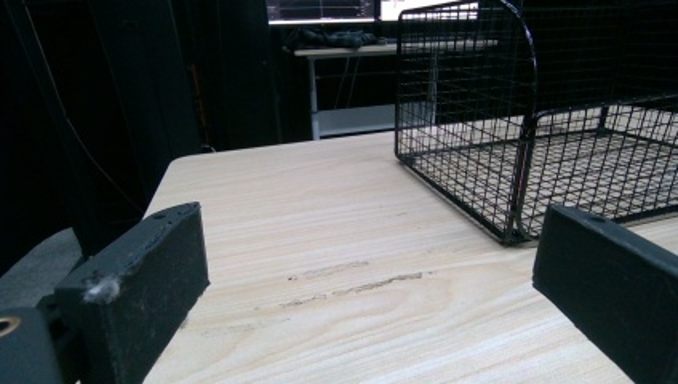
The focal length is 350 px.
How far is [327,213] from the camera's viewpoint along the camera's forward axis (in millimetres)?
320

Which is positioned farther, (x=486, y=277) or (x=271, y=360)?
(x=486, y=277)

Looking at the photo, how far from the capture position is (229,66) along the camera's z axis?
1.570 m

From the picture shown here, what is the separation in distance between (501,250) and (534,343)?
0.283 feet

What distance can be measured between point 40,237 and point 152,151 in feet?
2.285

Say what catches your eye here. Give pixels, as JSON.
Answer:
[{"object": "basket", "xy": [542, 127]}]

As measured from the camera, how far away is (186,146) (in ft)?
4.596

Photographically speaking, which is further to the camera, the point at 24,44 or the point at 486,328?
the point at 24,44

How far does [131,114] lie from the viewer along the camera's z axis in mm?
1304

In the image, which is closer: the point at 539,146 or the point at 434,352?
the point at 434,352

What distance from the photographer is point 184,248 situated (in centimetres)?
7.8

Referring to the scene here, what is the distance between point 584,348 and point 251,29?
5.466ft

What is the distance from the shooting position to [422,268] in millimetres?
240

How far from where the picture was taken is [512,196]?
0.242m

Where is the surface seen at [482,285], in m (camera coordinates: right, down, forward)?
(0.092, 0.060, 0.222)

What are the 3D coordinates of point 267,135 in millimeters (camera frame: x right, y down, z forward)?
(-359, -287, 1745)

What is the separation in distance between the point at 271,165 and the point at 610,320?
1.311 feet

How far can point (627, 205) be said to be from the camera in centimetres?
30.5
